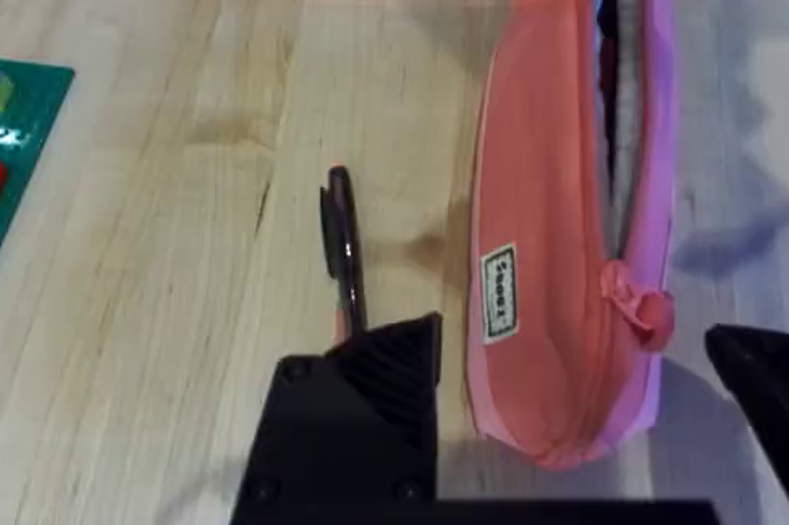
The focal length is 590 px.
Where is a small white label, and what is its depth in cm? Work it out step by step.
Pixel: (500, 260)
Endpoints: (497, 250), (501, 338)
Size in the image = sqrt((501 - 497)**2 + (338 - 250)**2) = 88 px
Physical size ~ 3.6 cm
Depth = focal length * physical size / size in the image = 590 * 3.6 / 88 = 24.1 cm
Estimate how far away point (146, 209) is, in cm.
28.6
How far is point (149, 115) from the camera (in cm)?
30.4
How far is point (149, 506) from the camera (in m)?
0.239
